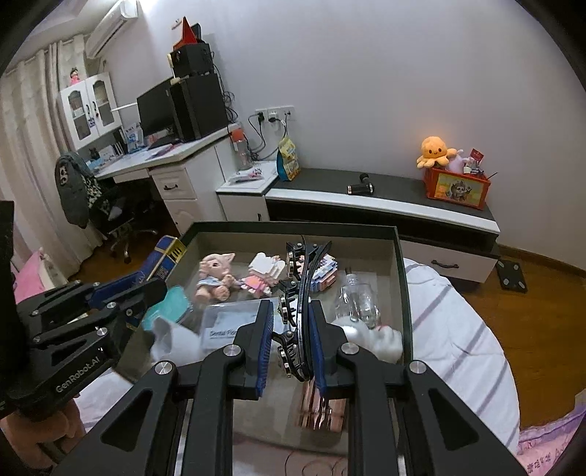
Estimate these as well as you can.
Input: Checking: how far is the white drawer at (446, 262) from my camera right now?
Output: 89.5 centimeters
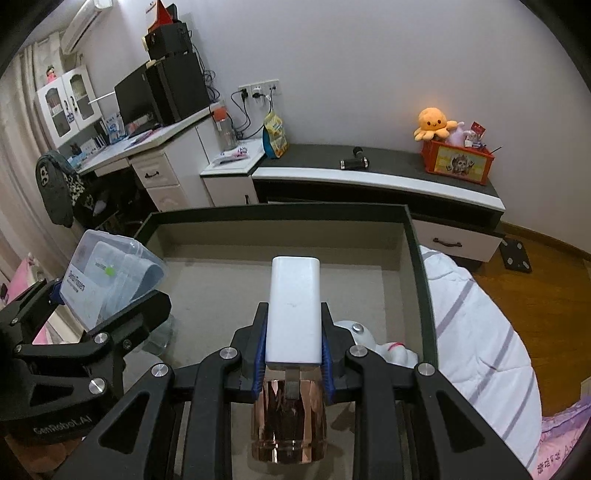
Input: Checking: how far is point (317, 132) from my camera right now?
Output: 109.3 centimeters
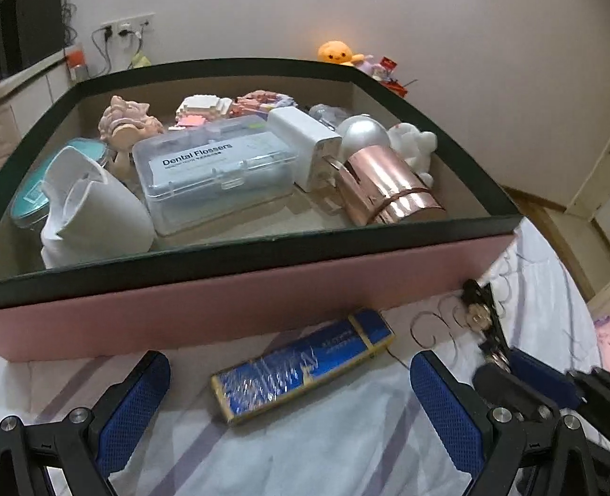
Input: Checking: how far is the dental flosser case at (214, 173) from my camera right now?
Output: 13.8 centimeters
